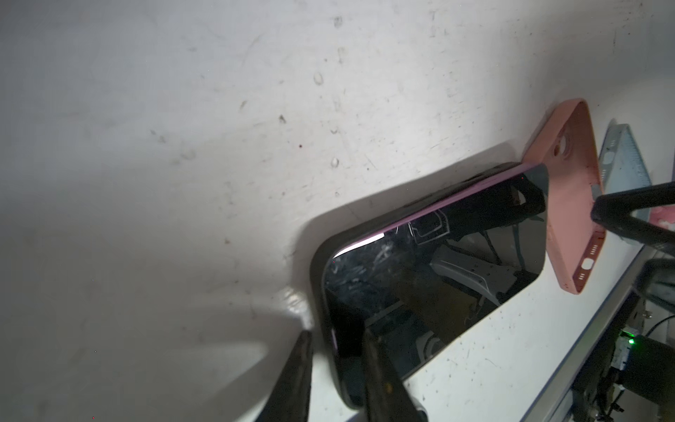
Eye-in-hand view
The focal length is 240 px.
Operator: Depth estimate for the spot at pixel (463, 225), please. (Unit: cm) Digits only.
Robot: 11.0
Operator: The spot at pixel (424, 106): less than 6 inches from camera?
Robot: Yes.
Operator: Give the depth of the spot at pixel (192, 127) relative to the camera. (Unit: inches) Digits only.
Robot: 2.7
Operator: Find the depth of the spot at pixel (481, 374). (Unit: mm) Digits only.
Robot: 165
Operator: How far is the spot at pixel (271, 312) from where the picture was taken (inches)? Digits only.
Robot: 3.5
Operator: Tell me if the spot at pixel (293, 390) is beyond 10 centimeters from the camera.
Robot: No.
